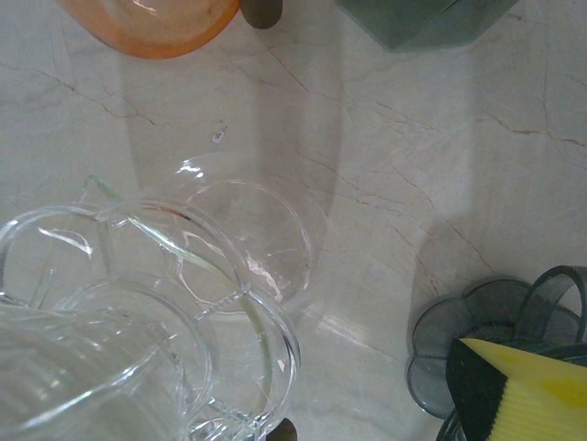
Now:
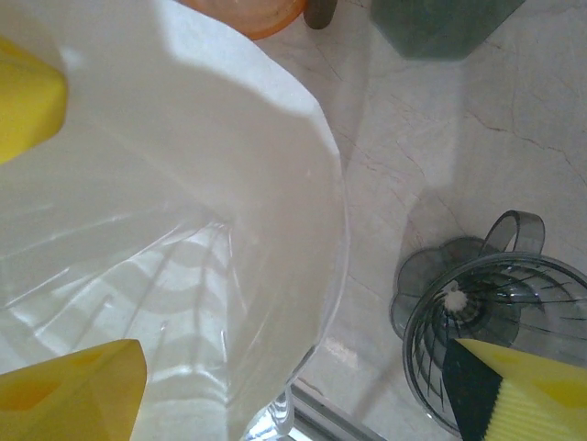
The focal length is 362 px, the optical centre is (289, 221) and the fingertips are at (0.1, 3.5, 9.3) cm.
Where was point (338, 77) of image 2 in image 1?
[303, 87]
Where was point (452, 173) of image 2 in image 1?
[470, 196]
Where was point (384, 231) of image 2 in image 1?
[388, 278]
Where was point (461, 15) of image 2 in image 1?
out of view
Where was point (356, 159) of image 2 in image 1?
[341, 192]
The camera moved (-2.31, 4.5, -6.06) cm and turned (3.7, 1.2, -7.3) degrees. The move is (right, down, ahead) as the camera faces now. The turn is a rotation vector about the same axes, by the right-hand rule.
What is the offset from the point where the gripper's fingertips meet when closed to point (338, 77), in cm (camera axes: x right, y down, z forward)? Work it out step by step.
Match in image 1: (303, 87)
Lens distortion: small
Corrected for the turn = (303, 87) rotated by (-3.7, -1.2, 7.3) degrees = (310, 115)
Shift in y = 115 - 77 = 38 px
Pixels from centre = 115 - 221 = -106 px
Depth = (focal length * move down - pixels from centre * move ahead) / shift = (362 * 4.5 - (-106) * (-6.06)) / 38 = (1629 - 642.36) / 38 = 986.64 / 38 = 26.0 cm
Right of the camera = (x - centre x) * depth / focal length = (338 - 289) * 26.0 / 362 = 3.5 cm
Down from the camera = (y - centre y) * depth / focal length = (77 - 221) * 26.0 / 362 = -10.3 cm
From the fingertips = (right, down, depth) - fingertips = (3.5, -10.3, 26.0) - (0.1, 3.5, 9.3) = (3.4, -13.8, 16.7) cm
Between the fingers? no
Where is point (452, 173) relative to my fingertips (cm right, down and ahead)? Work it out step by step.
Match in image 1: (470, 196)
Lens distortion: small
Corrected for the turn = (470, 196) rotated by (-3.7, -1.2, 7.3) degrees = (461, 242)
Shift in y = 242 - 173 = 69 px
Pixels from centre = 242 - 221 = 21 px
Depth = (focal length * move down - pixels from centre * move ahead) / shift = (362 * 4.5 - 21 * (-6.06)) / 69 = (1629 - (-127.26)) / 69 = 1756.26 / 69 = 25.5 cm
Right of the camera = (x - centre x) * depth / focal length = (452 - 289) * 25.5 / 362 = 11.5 cm
Down from the camera = (y - centre y) * depth / focal length = (173 - 221) * 25.5 / 362 = -3.4 cm
From the fingertips = (right, down, depth) - fingertips = (11.5, -3.4, 25.5) - (0.1, 3.5, 9.3) = (11.4, -6.9, 16.2) cm
Between the fingers? no
